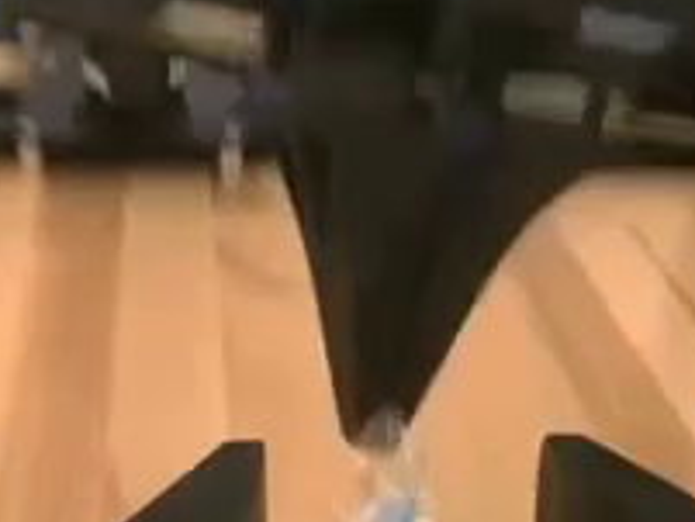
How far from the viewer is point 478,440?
418 mm

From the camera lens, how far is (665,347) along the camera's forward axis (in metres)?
0.488

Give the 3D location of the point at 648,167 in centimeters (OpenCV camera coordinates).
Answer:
(17.7, -5.5, 66.8)

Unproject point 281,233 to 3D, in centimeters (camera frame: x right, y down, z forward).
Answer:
(-3.3, -1.3, 55.1)

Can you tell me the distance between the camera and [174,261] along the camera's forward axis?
1.706 feet

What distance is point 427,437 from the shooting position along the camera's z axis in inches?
16.43

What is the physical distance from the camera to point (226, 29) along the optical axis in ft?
0.715

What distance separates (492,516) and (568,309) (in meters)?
0.155

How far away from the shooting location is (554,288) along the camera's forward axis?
0.528 m

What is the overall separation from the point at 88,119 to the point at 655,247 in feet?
1.001

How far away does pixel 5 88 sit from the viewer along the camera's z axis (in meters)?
0.653

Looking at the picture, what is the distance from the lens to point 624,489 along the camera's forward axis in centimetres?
9.0

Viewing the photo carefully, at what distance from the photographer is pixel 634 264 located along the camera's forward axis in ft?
1.826

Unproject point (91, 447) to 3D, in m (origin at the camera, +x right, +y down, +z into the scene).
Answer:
(-0.091, 0.066, 0.393)
